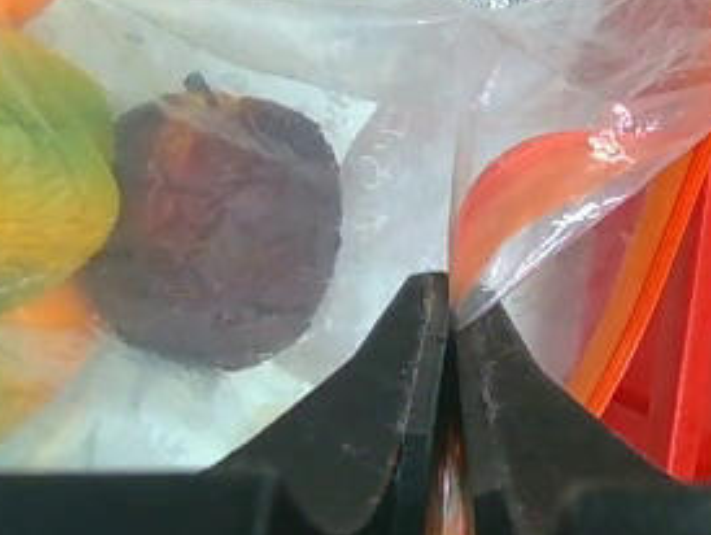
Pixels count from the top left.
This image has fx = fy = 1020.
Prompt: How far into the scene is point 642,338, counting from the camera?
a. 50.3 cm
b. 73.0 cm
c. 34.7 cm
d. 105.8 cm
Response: c

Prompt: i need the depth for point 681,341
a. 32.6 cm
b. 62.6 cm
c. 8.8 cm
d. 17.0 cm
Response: a

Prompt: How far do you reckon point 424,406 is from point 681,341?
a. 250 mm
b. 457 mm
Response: a

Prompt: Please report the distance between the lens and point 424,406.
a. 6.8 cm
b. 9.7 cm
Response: b

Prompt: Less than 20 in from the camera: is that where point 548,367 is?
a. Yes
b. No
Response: a

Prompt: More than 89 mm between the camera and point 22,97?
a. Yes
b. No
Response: a

